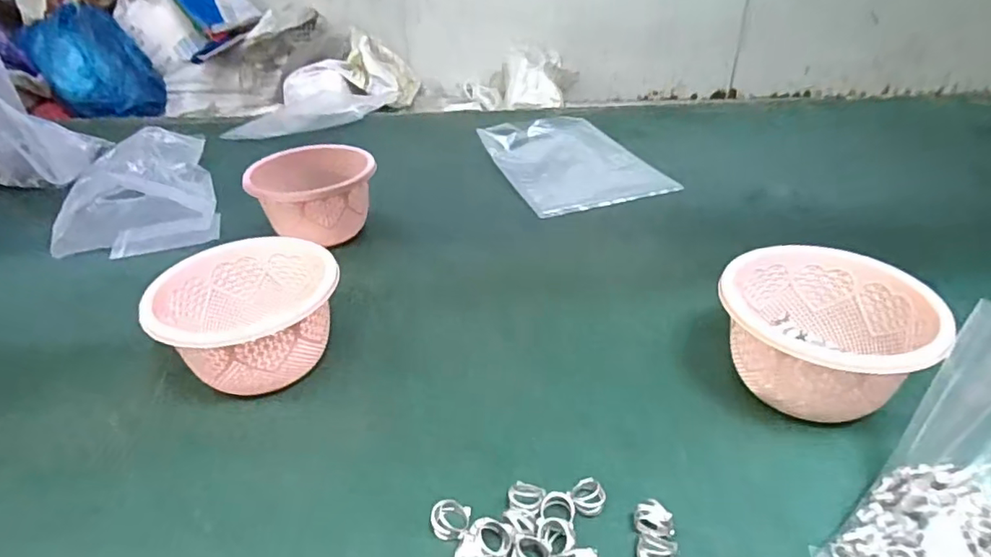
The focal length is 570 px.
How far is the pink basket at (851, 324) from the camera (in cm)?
44.6
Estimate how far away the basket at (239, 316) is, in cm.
49.7
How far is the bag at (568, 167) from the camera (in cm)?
85.9
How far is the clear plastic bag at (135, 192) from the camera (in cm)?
78.5
